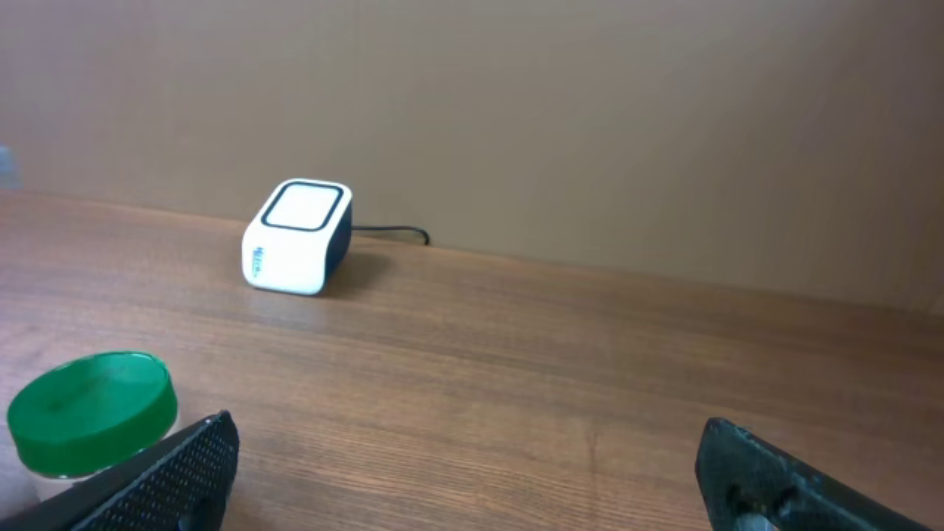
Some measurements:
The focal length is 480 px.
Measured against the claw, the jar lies left.
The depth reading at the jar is 22 cm.
